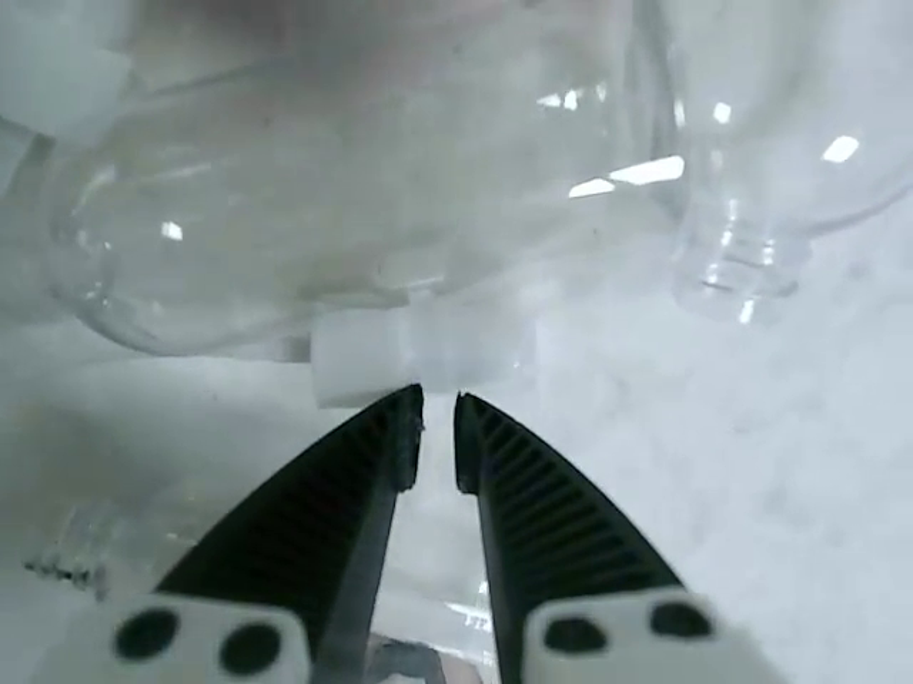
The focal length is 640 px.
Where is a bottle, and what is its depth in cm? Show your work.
Position in the image: (223, 210)
Edges: (49, 242), (666, 72)
Size in pixels = √((666 − 49)² + (242 − 72)²) = 640 px
True size ≈ 12.6 cm
Depth = focal length × true size ÷ size in pixels = 640 × 12.6 ÷ 640 = 12.6 cm
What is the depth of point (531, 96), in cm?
12.6
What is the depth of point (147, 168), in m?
0.12
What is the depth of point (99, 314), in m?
0.14
